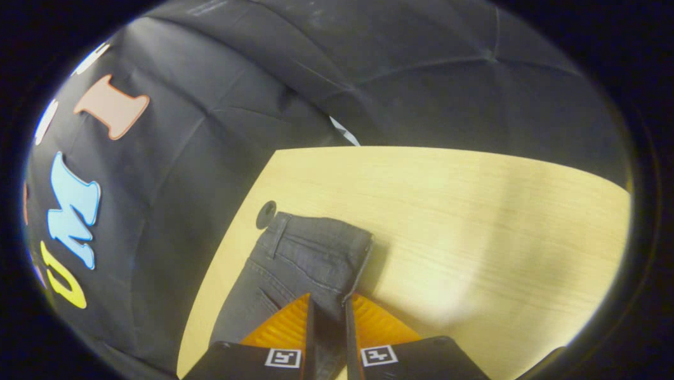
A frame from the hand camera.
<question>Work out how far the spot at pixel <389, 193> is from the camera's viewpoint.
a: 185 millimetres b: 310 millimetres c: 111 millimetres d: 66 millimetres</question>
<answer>a</answer>
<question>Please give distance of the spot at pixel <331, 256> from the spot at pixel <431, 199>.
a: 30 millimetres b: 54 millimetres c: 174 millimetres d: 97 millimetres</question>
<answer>d</answer>
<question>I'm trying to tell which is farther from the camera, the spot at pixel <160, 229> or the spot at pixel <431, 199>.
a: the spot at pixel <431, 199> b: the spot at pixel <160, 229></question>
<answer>b</answer>
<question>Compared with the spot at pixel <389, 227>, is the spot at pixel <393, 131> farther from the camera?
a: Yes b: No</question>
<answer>a</answer>
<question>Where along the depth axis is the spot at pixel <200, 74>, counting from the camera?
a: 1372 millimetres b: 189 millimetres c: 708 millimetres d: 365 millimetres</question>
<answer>d</answer>
